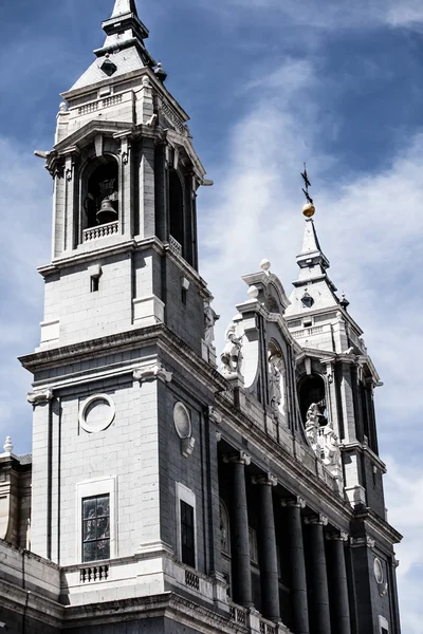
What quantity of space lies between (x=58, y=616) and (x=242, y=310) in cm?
1782

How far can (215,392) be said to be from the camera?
143ft

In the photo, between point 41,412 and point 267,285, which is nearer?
point 41,412

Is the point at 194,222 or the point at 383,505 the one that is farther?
the point at 383,505

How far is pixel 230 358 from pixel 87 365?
8.83 metres

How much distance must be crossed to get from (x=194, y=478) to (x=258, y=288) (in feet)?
44.7

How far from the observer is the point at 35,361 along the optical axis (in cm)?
4138

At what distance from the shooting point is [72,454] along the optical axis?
40.0 metres

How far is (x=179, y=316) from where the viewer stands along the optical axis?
140 ft

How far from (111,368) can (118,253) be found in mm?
4275

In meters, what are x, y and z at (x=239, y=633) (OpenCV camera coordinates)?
(0.91, 10.30, 41.06)

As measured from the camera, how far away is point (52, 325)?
138 ft

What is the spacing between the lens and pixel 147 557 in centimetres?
3716

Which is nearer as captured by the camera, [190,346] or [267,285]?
[190,346]

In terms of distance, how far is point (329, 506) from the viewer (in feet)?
181

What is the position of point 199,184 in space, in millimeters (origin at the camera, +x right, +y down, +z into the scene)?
(-457, -4984, 47438)

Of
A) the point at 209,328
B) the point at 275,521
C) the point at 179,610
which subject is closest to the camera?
the point at 179,610

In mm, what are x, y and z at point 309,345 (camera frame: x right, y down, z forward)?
(4879, 1398, 63000)

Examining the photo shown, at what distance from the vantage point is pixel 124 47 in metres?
47.3

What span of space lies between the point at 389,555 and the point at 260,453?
50.7 ft

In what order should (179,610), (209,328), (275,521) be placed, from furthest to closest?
(275,521) → (209,328) → (179,610)

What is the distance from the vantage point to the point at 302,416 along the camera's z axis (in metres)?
63.0

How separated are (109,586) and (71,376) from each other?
23.5 ft
